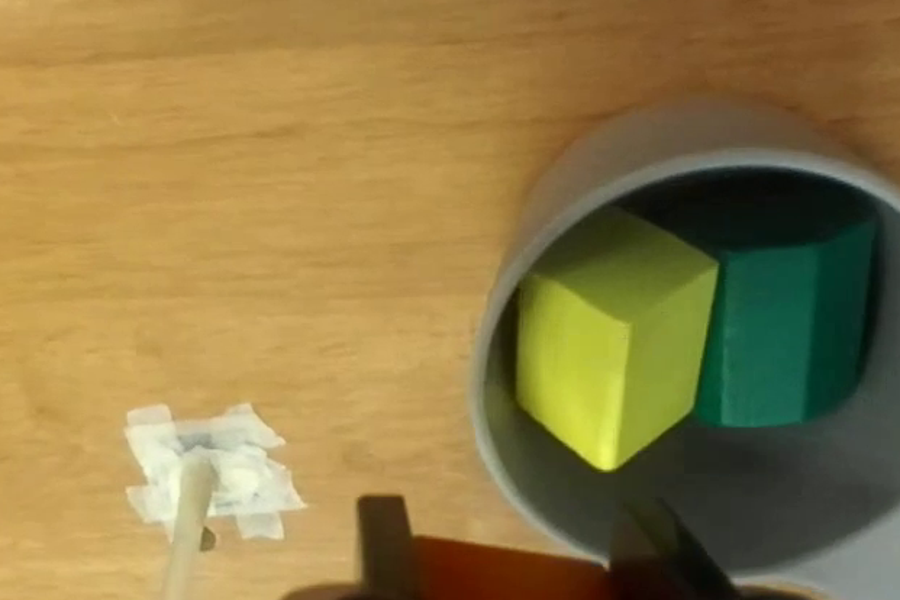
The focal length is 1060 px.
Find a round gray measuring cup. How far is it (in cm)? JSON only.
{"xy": [799, 499], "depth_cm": 21.2}
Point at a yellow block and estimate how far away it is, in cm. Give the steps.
Location: (619, 284)
Edges: (586, 460), (631, 215)
Size in pixels = sqrt((631 - 586)^2 + (460 - 215)^2) = 249 px
Physical size ≈ 4.8 cm
Distance = focal length * physical size / size in pixels = 1060 * 4.8 / 249 = 20.4 cm
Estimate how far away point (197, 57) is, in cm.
22.9
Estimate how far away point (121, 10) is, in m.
0.23
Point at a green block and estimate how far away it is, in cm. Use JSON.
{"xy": [786, 226], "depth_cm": 19.5}
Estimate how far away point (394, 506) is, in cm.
16.0
